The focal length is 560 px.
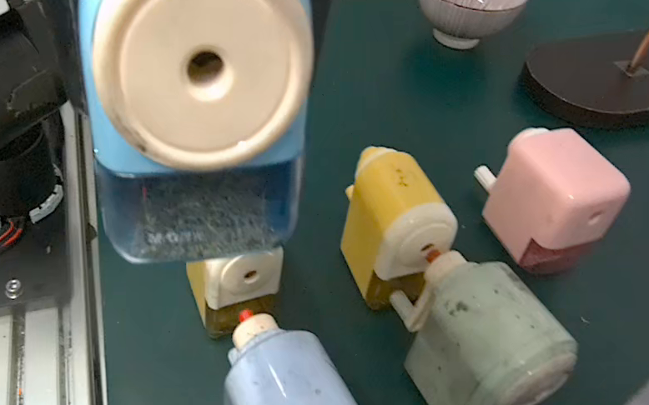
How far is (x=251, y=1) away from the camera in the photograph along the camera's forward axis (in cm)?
10.3

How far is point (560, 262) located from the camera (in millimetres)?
455

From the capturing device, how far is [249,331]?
0.299 m

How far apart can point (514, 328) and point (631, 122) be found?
0.383m

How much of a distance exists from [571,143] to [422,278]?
0.502 feet

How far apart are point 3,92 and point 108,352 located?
168 mm

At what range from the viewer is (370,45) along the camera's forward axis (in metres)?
0.667

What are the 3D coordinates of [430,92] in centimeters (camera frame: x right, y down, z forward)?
(10.3, -10.4, 61.5)

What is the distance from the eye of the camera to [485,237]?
1.600 ft

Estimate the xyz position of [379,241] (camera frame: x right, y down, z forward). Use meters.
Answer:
(0.032, 0.023, 0.362)

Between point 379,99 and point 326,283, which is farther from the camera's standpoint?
point 379,99

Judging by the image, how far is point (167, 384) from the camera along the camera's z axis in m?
0.345

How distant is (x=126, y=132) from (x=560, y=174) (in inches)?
14.66

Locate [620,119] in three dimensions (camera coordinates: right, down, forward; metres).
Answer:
(0.277, -0.072, 0.608)

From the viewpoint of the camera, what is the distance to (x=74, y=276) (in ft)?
1.241

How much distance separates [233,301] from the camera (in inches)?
13.76

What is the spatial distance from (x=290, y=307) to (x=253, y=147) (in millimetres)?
297

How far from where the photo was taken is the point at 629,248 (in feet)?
1.676

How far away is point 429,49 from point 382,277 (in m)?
0.373
